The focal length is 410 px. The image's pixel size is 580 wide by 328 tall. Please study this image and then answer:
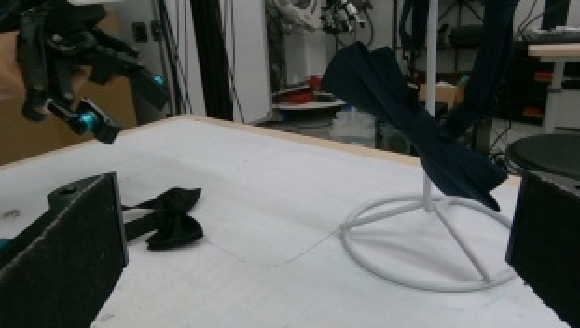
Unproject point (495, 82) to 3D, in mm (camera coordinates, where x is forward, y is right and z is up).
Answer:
(207, 102, 40)

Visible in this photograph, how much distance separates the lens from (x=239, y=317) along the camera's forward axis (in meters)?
0.253

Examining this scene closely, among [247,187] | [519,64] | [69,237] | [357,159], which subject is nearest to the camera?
[69,237]

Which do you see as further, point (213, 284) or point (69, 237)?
point (213, 284)

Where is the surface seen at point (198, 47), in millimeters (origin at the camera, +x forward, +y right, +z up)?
(1545, -351, 446)

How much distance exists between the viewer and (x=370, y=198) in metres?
0.395

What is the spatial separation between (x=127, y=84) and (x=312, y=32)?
1.526m

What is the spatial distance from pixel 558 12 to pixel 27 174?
1.773 metres

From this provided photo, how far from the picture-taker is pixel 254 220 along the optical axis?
368mm

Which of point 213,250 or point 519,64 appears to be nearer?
point 213,250

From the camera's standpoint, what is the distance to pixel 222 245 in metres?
0.333

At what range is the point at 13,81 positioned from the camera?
348 millimetres

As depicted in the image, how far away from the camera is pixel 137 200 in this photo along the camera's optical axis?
0.425 m

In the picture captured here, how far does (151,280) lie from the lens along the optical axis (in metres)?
0.293

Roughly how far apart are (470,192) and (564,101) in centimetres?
170.6

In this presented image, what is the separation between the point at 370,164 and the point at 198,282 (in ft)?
0.839

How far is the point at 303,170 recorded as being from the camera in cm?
47.4
